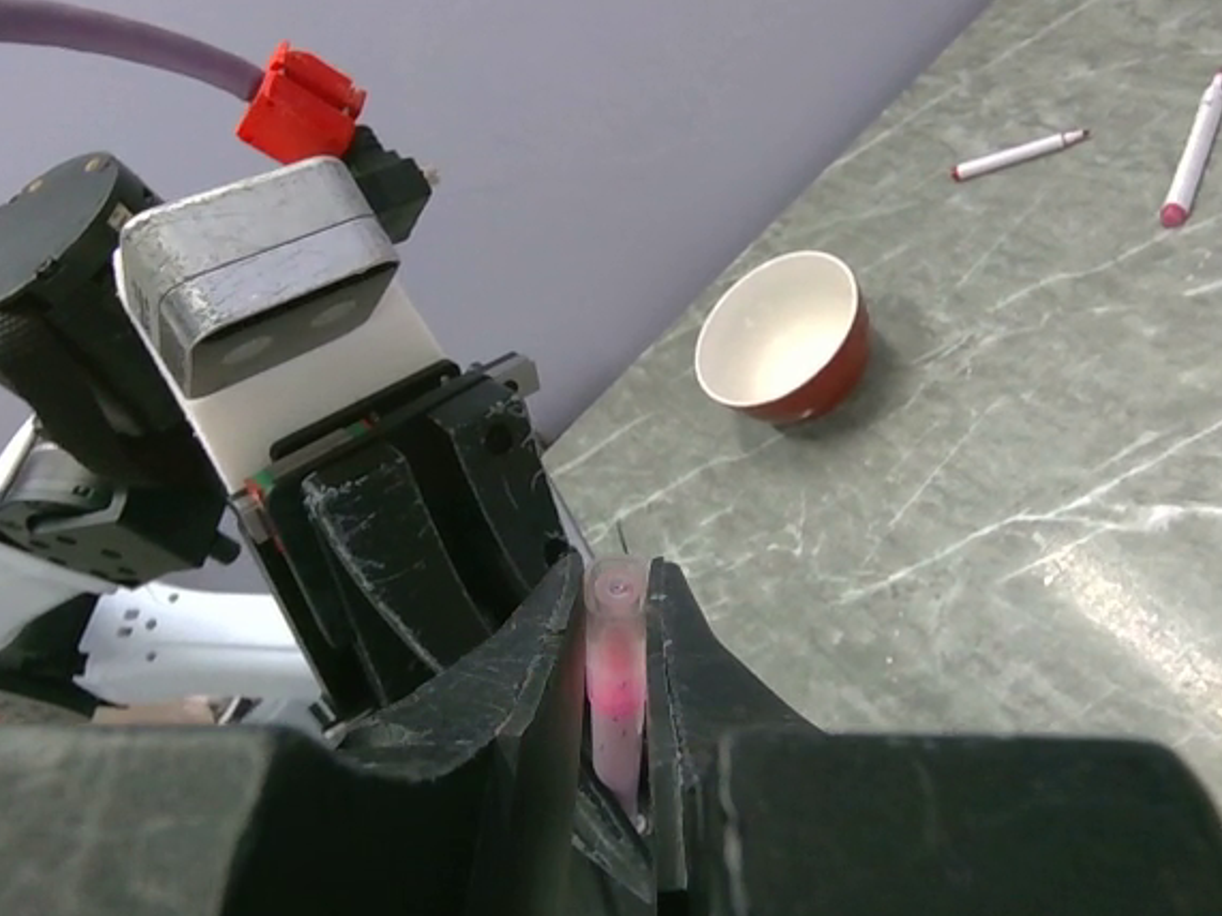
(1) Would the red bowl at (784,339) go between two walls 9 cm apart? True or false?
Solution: false
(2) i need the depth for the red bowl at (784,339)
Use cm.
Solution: The depth is 57 cm.
